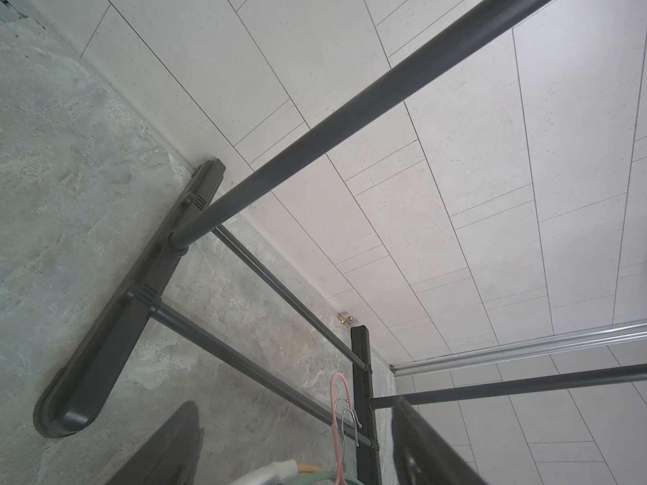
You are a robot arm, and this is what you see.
Input: How far does pixel (x=446, y=457) lie from the point of view of this shot? No need to be exact.
Output: ~7 centimeters.
Input: How far does pixel (x=372, y=245) lie from the point of view of this shot? No need to be exact.
Output: ~60 centimeters.
Input: How far does pixel (x=556, y=163) lie from the point of view of this shot? No need to be exact.
Output: ~47 centimeters.
Input: How far does pixel (x=119, y=390) lie from the point of view of this shot? No need to be exact.
Output: ~24 centimeters.
Input: How far does pixel (x=135, y=387) lie from the point of view of this shot? No need to be exact.
Output: ~25 centimeters.
Input: How far does pixel (x=82, y=172) lie from the point of view of this shot? No need to be exact.
Output: ~28 centimeters.
Input: Pixel (x=556, y=163) from pixel (x=446, y=457), distance? No need to be exact.
Output: ~55 centimeters.
Input: What is the depth value of pixel (x=161, y=228)? No need to be exact.
Output: ~32 centimeters.
